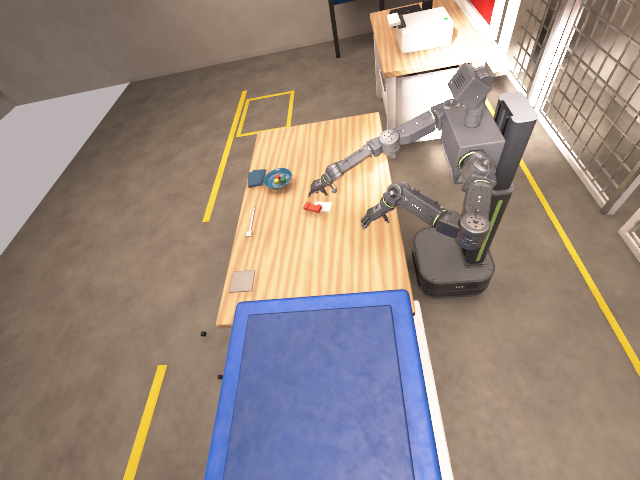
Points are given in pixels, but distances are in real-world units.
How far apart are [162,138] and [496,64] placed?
148.28 inches

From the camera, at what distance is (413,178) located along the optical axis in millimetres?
2776

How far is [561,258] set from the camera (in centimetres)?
208.6

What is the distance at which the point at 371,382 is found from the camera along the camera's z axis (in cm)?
107.6

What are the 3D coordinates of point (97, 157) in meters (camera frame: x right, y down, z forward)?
(-2.903, -1.076, 4.068)

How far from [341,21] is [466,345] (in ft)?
15.70

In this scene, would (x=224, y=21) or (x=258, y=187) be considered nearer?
(x=258, y=187)

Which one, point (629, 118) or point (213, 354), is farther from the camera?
point (629, 118)

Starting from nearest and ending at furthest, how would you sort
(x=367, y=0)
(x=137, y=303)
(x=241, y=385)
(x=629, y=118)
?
(x=241, y=385), (x=137, y=303), (x=629, y=118), (x=367, y=0)

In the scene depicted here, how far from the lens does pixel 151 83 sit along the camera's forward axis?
5.18 metres

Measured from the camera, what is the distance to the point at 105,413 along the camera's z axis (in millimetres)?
2052

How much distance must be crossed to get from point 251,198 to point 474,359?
5.355 ft

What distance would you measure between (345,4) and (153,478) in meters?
5.59

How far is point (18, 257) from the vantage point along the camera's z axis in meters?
3.17

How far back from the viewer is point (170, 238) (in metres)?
2.91

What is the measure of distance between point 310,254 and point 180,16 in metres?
4.96

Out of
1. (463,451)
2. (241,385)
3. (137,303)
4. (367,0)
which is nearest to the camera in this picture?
(241,385)

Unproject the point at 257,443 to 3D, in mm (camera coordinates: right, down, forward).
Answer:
(-207, 673, 1032)

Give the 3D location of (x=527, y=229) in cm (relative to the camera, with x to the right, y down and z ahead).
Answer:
(150.5, -7.6, 226.2)

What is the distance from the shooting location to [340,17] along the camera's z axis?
4586 millimetres

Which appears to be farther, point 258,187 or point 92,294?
point 92,294

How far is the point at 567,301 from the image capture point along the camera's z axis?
75.52 inches

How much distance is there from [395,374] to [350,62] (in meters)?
4.34
